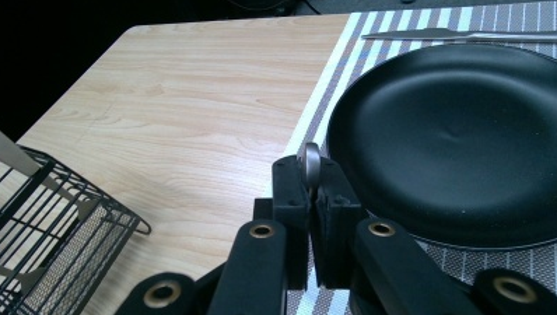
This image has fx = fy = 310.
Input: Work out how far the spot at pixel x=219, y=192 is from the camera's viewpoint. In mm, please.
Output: 322 millimetres
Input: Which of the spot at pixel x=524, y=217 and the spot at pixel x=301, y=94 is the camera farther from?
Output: The spot at pixel x=301, y=94
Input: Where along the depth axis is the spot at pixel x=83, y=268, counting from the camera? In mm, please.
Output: 307 millimetres
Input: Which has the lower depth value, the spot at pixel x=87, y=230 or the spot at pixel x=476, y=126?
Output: The spot at pixel x=476, y=126
